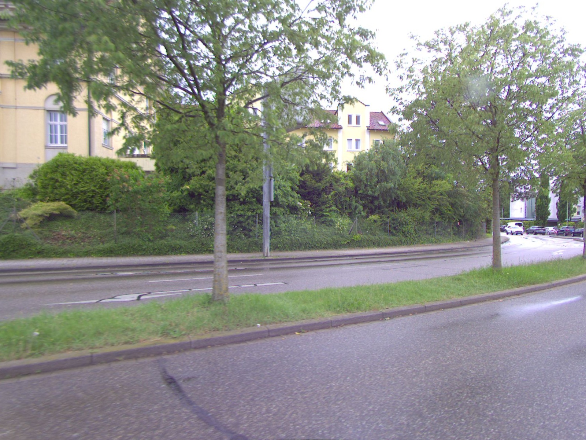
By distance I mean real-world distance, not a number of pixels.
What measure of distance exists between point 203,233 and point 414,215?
572 inches

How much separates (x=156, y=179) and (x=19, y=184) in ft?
19.8

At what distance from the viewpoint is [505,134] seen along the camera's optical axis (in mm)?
7563

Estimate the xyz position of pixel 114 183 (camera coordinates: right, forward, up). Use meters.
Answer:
(-6.74, 14.08, 1.34)

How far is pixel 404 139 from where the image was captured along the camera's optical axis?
8.31 meters

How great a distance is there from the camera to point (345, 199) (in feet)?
74.7

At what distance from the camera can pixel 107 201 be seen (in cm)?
1430

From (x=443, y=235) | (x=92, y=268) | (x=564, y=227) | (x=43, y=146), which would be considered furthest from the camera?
(x=564, y=227)

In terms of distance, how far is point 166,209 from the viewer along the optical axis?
49.7 ft

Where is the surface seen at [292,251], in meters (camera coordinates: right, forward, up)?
(-0.01, 16.39, -1.39)

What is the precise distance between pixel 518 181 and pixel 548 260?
4.38 metres

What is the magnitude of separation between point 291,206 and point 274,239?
3843 millimetres

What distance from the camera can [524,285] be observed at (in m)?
8.20

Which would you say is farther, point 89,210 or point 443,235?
point 443,235

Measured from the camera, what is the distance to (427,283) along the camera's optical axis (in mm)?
7805

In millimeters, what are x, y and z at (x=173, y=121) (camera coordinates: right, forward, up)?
(-1684, 5246, 1342)

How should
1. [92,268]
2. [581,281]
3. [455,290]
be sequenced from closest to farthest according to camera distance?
[455,290] < [581,281] < [92,268]

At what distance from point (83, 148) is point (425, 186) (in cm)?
2060

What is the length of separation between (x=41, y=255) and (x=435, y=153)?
43.0 feet

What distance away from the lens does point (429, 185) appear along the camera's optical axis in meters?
24.8

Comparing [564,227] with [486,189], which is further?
[564,227]

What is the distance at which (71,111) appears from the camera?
223 inches

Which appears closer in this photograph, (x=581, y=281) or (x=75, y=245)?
(x=581, y=281)
